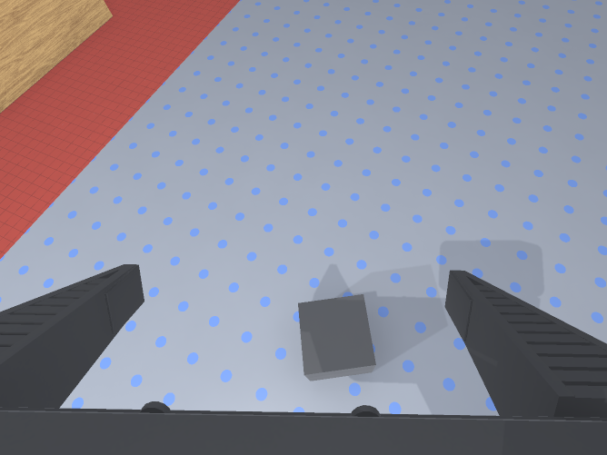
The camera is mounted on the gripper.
I need to line up with the block. How far sideways?
Answer: 0.017 m right.
Along the gripper's pointing direction, how far is the fingertip plane from the block?
Answer: About 0.133 m.
Fingertips to the spot at pixel (359, 249), what's the distance?
Answer: About 0.264 m.
How far forward, along the gripper's axis, is the spot at pixel (392, 362) from the tips of the jaws?
Answer: About 0.160 m.
Which way is the spot at pixel (224, 359) from the fingertips, left or right, and how far?
Answer: 0.084 m left.
Move the end effector until it points at the spot at pixel (392, 362) — how far in each direction, sideways and vertical?
Answer: 0.068 m right, then 0.169 m down.
The spot at pixel (224, 359) — depth?
Answer: About 0.333 m.
